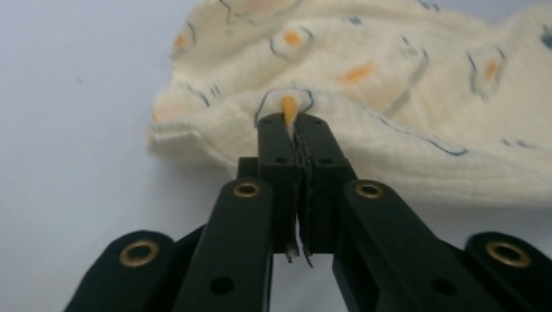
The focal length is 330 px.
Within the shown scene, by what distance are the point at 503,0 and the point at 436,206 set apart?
0.18 m

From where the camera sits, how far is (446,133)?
0.17m

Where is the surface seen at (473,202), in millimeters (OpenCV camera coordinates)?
(80, 19, 133)

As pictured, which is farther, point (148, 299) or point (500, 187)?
point (500, 187)

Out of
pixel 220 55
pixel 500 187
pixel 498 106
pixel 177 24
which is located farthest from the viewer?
pixel 177 24

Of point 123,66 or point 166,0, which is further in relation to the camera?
point 166,0

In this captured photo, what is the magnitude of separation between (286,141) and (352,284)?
4.4 cm

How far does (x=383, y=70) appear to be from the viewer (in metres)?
0.18

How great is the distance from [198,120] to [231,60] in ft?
0.25

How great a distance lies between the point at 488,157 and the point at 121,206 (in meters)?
0.17

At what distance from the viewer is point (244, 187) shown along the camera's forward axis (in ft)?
0.27

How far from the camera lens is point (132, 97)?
7.79 inches

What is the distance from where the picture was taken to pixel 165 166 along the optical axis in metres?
0.18

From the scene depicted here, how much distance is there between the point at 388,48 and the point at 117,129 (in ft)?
0.55

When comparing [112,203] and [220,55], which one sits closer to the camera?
[112,203]

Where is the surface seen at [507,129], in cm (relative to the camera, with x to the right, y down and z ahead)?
(12.1, -1.4, 17.1)

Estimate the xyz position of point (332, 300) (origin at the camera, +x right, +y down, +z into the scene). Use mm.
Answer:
(25, 65, 147)

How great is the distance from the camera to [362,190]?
0.08m

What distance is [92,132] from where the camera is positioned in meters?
0.19

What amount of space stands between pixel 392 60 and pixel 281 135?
0.11 meters

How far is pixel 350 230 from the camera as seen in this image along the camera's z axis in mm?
73

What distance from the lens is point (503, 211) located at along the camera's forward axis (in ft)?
0.55

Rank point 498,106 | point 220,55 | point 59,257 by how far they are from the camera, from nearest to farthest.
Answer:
point 59,257 → point 498,106 → point 220,55
